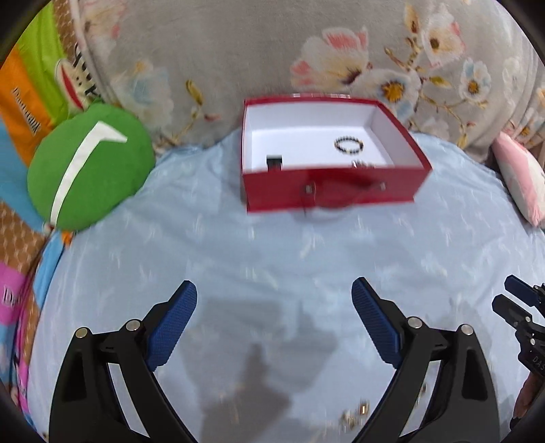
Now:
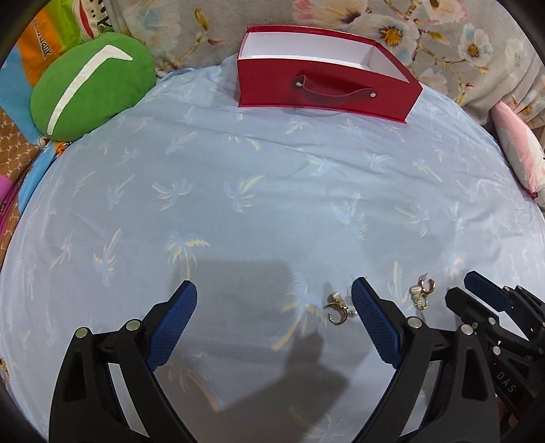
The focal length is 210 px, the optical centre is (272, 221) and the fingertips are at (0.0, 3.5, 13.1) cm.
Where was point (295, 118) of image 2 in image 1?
[307, 229]
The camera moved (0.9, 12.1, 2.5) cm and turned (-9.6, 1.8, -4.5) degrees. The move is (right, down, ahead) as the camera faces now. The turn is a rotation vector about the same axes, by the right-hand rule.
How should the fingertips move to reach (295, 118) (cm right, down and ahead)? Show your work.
Match in image 1: (307, 229)
Lens distortion: too large to triangulate
Depth by eye ≈ 29.2 cm
Right of the camera ≈ 3.5 cm
Down from the camera ≈ -15.6 cm
Offset = (right, down, depth) - fingertips = (3.5, -15.6, 29.2) - (0.0, 3.5, 13.1) = (3.5, -19.1, 16.1) cm
Between the fingers? no
